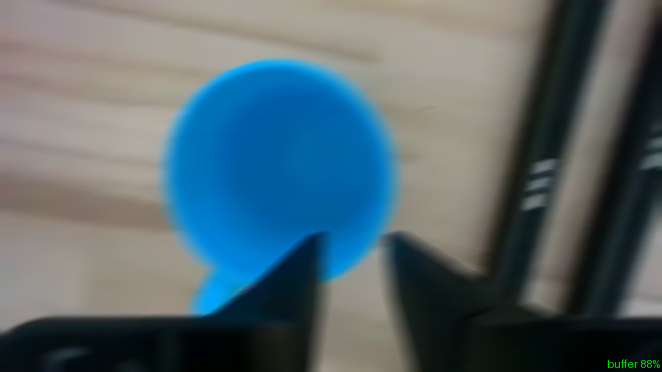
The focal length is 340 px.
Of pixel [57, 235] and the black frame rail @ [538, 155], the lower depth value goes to the black frame rail @ [538, 155].
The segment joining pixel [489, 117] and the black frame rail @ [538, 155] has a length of 3.8 cm.
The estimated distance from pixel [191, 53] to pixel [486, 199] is 21.9 cm.
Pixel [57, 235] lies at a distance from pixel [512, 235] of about 31.1 cm.
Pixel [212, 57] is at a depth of 22.2 cm.
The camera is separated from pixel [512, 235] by 20.6 cm.
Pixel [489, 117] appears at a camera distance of 21.6 cm.
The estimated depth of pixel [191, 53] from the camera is 22.3 cm.
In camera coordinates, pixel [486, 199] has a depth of 22.1 cm.
